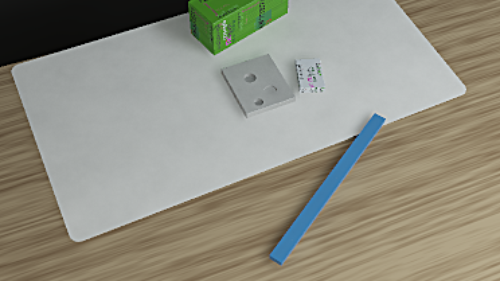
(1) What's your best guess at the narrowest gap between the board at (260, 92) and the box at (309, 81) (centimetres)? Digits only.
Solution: 1
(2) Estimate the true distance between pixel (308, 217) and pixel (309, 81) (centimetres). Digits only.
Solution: 21
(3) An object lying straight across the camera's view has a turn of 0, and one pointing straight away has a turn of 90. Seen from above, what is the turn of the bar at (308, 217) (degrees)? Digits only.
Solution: 55
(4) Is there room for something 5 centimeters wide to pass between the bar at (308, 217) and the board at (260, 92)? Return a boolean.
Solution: true
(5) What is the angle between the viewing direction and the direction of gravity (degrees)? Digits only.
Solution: 36
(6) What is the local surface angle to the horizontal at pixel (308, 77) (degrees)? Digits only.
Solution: 0
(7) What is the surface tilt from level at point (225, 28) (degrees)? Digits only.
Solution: 90
